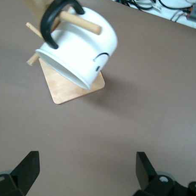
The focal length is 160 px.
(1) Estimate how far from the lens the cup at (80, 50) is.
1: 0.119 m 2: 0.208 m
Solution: 2
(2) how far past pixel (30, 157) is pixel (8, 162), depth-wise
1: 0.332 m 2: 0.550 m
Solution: 1
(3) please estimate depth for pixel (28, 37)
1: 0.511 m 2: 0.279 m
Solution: 1
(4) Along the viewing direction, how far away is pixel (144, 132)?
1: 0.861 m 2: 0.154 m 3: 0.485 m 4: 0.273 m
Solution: 3
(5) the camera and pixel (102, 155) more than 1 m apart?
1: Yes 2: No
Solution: 2
